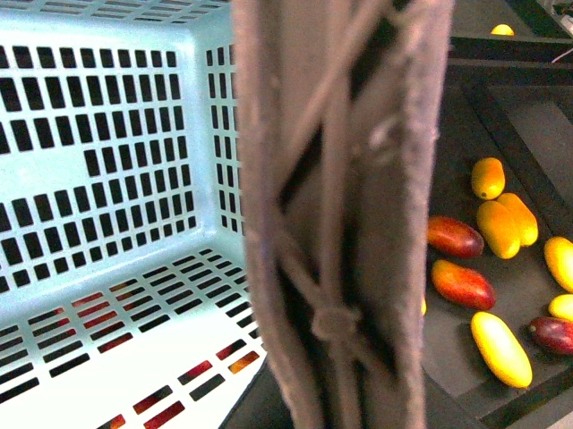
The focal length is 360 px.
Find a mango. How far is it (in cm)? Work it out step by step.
Pixel: (502, 352)
Edge pixels: (485, 360), (516, 339)
Span in the image = √((516 − 485)² + (360 − 339)²) = 37 px
Physical span ≈ 5.6 cm
Distance from the camera = focal length × physical span / span in the image = 360 × 5.6 / 37 = 54.5 cm
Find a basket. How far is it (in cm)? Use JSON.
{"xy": [128, 326], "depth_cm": 26.6}
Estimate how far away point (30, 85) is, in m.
0.241
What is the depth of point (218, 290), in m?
0.297
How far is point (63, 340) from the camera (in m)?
0.256
